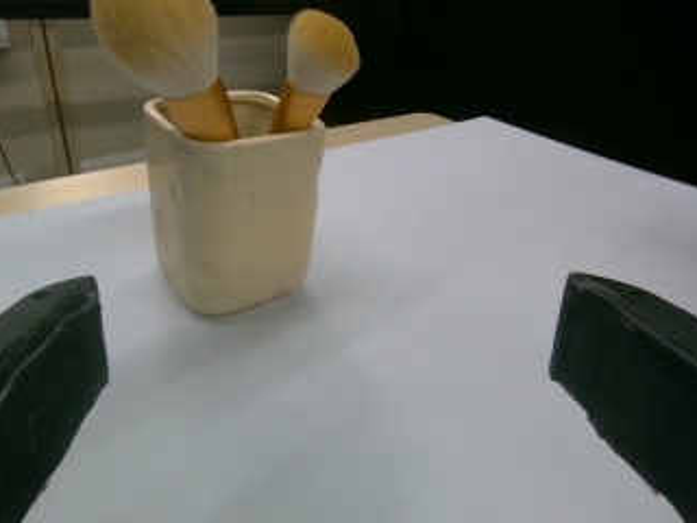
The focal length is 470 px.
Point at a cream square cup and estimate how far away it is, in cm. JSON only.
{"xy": [231, 188], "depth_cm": 23.2}
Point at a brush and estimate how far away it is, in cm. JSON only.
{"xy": [157, 33], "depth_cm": 17.1}
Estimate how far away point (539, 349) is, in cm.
27.9
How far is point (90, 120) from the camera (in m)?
1.42
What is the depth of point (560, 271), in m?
0.35
